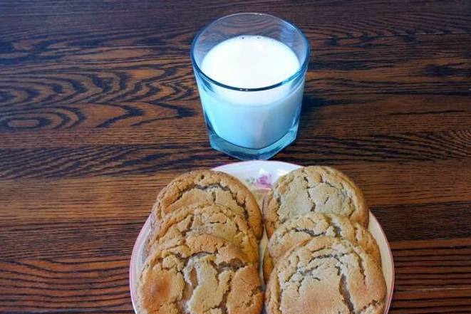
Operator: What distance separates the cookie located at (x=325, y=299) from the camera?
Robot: Roughly 0.488 m.
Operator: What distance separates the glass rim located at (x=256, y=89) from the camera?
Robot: Roughly 0.534 m.
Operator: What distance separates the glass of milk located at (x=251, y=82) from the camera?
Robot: Roughly 0.556 m.
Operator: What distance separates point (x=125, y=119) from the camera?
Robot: Roughly 0.636 m.
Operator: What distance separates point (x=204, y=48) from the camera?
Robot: Roughly 0.590 m.
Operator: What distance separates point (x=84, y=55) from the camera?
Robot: Roughly 0.688 m.
